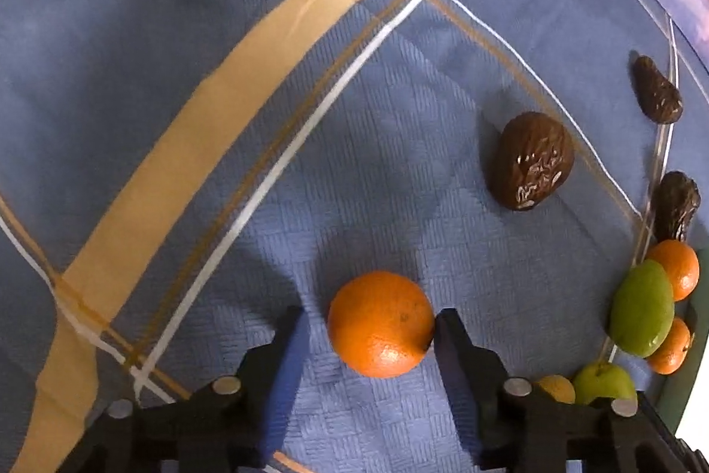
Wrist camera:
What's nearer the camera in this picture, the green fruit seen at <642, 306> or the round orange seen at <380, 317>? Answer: the round orange
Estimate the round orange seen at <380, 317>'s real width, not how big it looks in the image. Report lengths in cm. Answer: 3.3 centimetres
